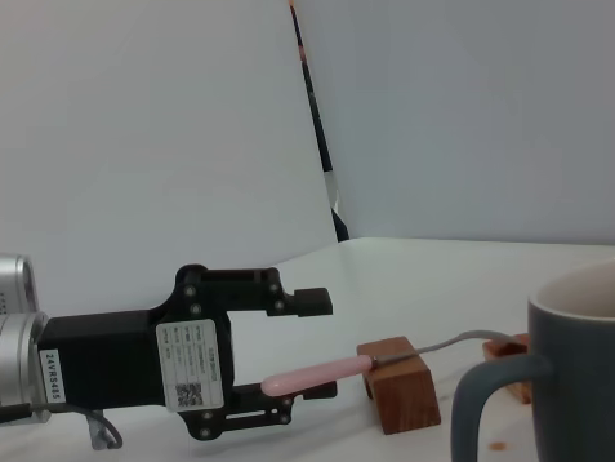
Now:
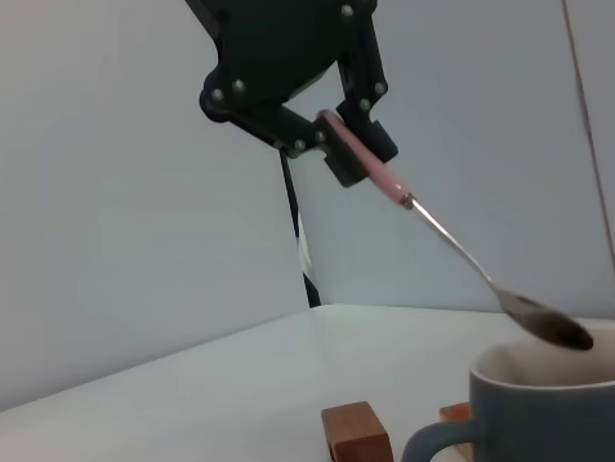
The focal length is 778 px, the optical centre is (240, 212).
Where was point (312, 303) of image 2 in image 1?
[341, 238]
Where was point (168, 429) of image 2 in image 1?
hidden
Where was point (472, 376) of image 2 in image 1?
[532, 307]
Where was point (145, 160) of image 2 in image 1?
[165, 91]
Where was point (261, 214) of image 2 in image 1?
[287, 146]
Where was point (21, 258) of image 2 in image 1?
[41, 195]
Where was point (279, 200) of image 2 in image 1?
[306, 131]
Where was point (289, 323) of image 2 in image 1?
[319, 256]
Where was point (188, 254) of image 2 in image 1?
[213, 189]
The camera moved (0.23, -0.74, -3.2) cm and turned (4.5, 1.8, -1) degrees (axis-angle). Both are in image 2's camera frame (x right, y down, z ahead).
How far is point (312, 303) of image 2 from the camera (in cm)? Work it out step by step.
In image 1: (341, 238)
Lens distortion: small
Corrected for the turn = (341, 238) rotated by (-4.5, -1.8, 1) degrees = (316, 301)
Parallax in x = 316 - 312 = 4 px, too small to triangulate
Depth ≈ 99.9 cm
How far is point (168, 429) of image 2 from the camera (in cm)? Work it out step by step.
In image 1: hidden, so can't triangulate
Depth ≈ 60.8 cm
